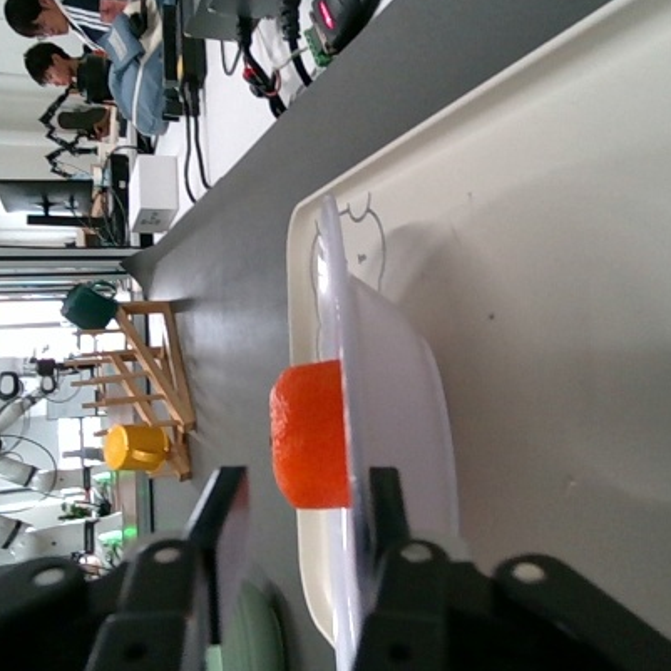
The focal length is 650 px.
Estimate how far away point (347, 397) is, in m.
0.185
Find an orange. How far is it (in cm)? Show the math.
Location: (305, 395)
Edges: (303, 365), (312, 507)
Span in the image = √((312 - 303)² + (507 - 365)²) = 142 px
True span ≈ 5.5 cm
Distance from the camera = focal length · true span / span in the image = 650 · 5.5 / 142 = 25.2 cm
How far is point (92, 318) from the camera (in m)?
1.075
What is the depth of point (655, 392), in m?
0.175
